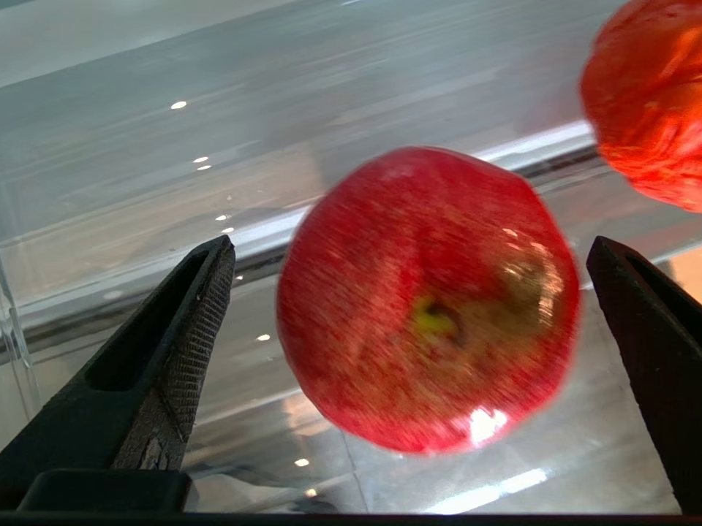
**Question:** Estimate the camera's range to pixel (557,299). Give it in centimetres.
**Answer:** 9.4 cm

**Question:** Is pixel (480,396) farther from the camera than pixel (183,171), or is it the other way around?
**Answer:** pixel (183,171)

**Question:** distance from camera to pixel (340,299) (centimetres)?
**Answer:** 9.9 cm

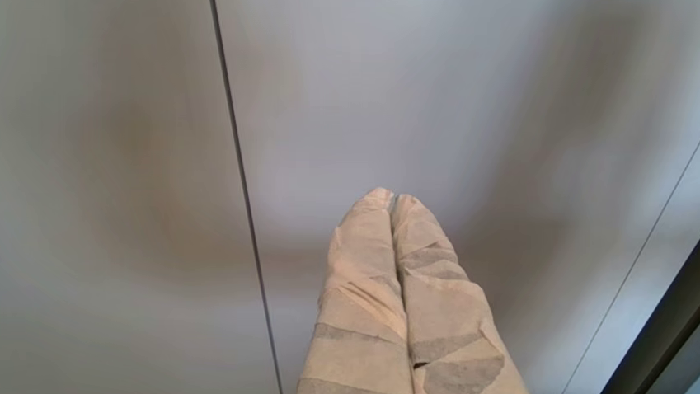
**Question:** Estimate the camera's range to pixel (160,154). Give it in centimetres.
**Answer:** 50.1 cm

**Question:** Is pixel (183,334) farther from the camera than pixel (696,12), or is it the other way around?
**Answer:** pixel (183,334)

**Question:** distance from camera to pixel (316,117) (centimetres)?
**Answer:** 49.0 cm

